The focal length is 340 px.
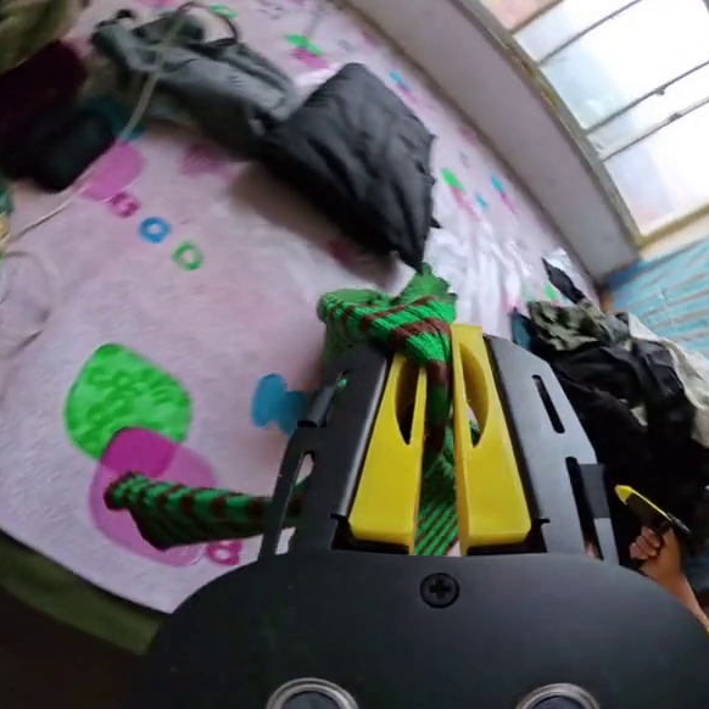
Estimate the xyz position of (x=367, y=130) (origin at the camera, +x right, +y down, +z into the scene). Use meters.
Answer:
(0.008, -0.470, 0.636)

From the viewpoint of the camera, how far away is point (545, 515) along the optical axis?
0.059 meters

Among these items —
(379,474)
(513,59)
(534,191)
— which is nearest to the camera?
(379,474)

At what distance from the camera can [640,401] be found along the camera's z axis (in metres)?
0.832

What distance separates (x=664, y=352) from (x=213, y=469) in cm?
133.0

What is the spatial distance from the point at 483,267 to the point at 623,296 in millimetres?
1795

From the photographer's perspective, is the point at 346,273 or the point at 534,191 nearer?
the point at 346,273

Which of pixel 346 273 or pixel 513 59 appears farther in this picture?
pixel 513 59

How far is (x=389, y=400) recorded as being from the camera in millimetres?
92

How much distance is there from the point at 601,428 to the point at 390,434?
3.365 feet

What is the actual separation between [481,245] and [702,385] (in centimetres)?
99.5

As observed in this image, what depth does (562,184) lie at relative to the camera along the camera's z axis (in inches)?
66.87

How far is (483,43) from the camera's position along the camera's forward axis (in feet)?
4.053

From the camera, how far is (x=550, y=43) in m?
1.208

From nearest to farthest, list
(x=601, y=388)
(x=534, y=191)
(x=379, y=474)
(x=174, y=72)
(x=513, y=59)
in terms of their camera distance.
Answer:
(x=379, y=474)
(x=174, y=72)
(x=601, y=388)
(x=513, y=59)
(x=534, y=191)

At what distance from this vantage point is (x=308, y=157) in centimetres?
53.2

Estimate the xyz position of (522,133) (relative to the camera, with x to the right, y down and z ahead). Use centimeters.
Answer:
(91.6, -128.8, 155.6)

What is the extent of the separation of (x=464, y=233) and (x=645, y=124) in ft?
6.008

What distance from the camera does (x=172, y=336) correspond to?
0.403 m

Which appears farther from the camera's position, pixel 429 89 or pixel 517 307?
pixel 429 89

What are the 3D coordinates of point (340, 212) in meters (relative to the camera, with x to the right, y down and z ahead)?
(-0.032, -0.253, 0.589)

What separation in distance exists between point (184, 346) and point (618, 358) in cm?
114.5

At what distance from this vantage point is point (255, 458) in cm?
40.6
